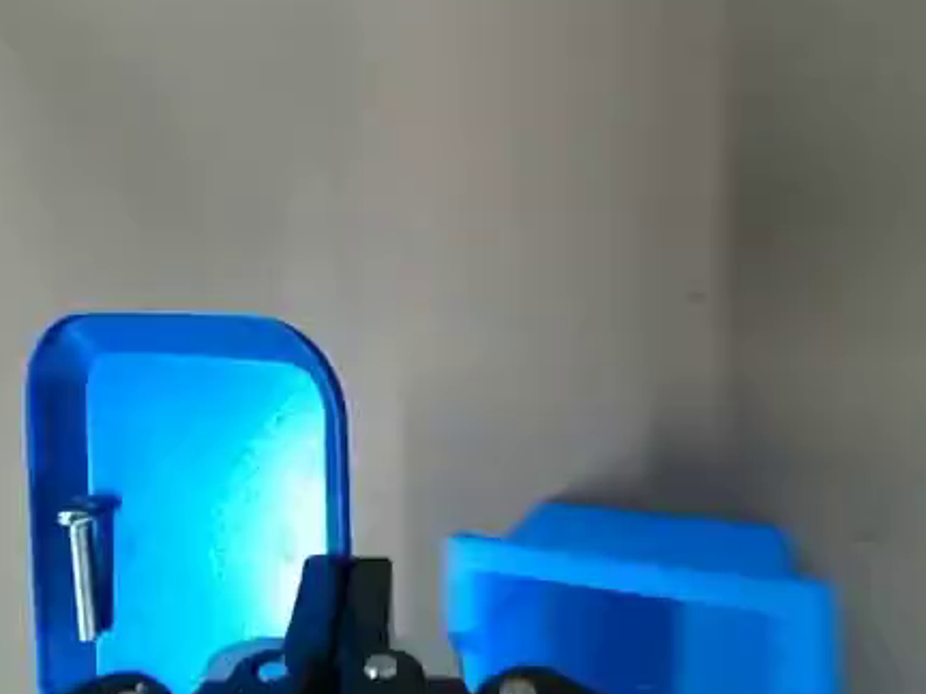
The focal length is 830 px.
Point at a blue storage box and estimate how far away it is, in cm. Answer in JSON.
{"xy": [689, 620], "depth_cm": 31.5}
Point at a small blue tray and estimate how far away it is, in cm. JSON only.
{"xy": [193, 425], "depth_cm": 18.1}
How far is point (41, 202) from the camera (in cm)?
44.2
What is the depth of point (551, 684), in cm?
10.2
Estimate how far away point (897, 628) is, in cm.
28.7
